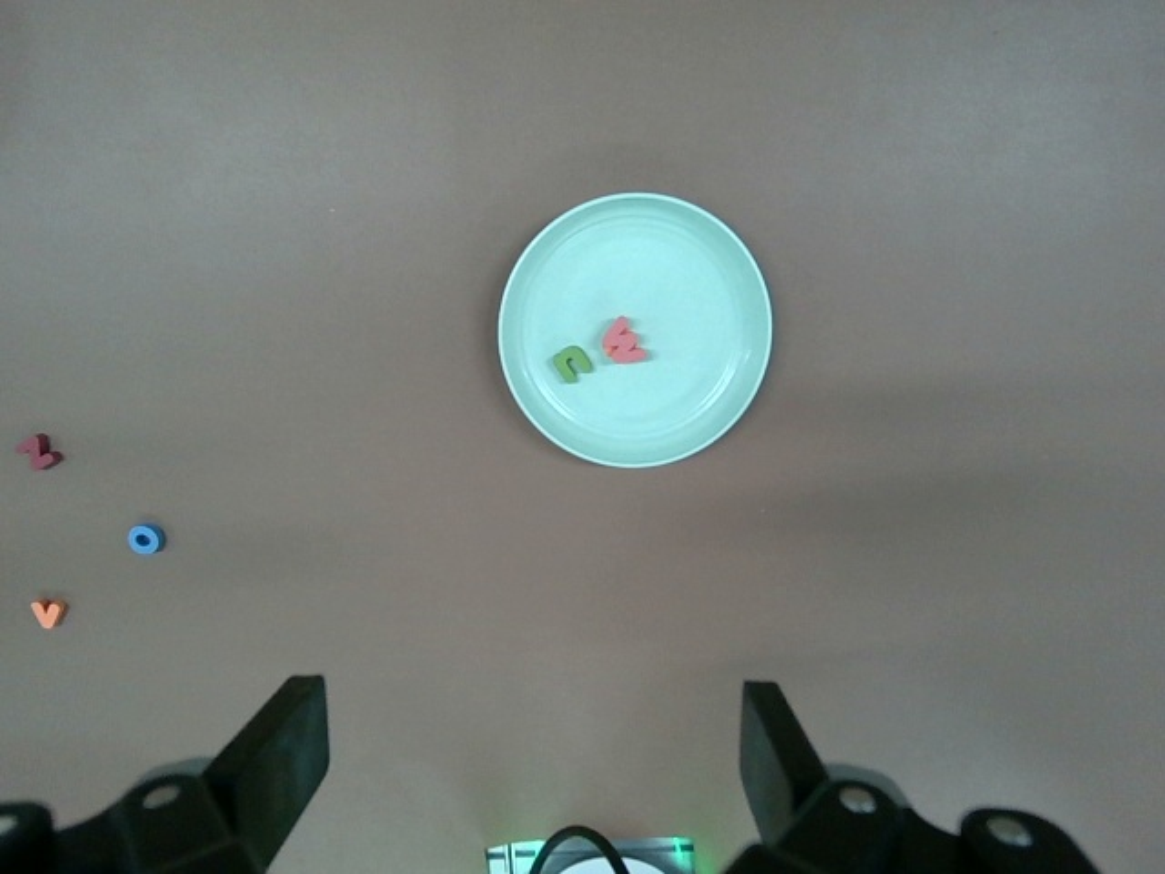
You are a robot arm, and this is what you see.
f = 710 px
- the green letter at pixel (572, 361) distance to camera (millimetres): 533
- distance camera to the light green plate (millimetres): 522
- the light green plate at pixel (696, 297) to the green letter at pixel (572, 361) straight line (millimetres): 103
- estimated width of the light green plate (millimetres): 197
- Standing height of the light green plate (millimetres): 21
